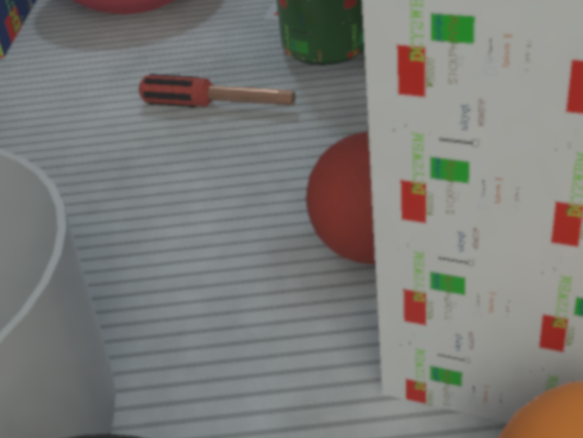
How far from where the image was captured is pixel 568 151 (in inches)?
10.04

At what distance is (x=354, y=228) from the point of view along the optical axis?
1.278 ft

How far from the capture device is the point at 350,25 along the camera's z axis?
568 millimetres

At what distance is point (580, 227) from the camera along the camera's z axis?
271mm

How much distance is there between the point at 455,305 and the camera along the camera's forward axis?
313mm
